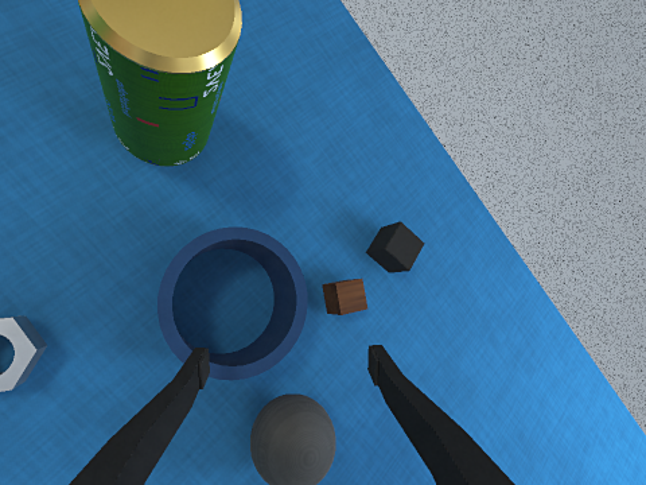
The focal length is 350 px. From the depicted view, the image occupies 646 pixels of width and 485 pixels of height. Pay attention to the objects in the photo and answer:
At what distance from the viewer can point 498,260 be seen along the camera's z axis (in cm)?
37.8

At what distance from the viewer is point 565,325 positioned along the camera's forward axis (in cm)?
40.9

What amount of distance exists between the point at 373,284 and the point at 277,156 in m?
0.137

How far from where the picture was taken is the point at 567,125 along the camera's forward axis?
1.622 metres

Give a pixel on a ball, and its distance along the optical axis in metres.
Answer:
(292,441), 0.204 metres

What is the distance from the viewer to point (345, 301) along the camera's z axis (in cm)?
26.5

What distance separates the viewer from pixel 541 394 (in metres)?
0.377

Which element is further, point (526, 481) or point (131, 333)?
point (526, 481)

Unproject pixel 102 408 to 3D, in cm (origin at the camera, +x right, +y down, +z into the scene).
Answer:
(-13.9, 10.5, 20.7)

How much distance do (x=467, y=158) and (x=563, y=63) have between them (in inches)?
33.21

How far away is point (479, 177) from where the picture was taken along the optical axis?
1.334 metres

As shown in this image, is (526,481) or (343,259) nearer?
(343,259)

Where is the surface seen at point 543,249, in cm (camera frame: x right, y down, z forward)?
(85.8, 3.0, 142.9)

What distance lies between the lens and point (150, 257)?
0.231 m

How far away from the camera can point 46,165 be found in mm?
212

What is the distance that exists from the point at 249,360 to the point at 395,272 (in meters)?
0.160

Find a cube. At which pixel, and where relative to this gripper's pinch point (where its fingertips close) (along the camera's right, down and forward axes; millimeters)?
(395, 248), offset (75, -54, 112)

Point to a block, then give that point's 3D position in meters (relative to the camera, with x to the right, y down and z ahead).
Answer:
(345, 297), at (0.016, 0.042, 0.266)

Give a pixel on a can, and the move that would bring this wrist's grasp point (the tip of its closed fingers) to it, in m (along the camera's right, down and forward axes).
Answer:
(163, 70), offset (-0.048, -0.129, -0.036)

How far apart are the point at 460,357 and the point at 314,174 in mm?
220
